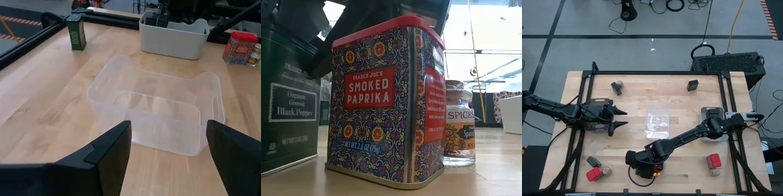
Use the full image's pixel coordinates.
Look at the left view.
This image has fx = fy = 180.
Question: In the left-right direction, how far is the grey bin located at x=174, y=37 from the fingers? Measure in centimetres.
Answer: Right by 5.1 cm.

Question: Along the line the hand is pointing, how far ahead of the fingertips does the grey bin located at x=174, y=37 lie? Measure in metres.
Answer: 0.404 m.

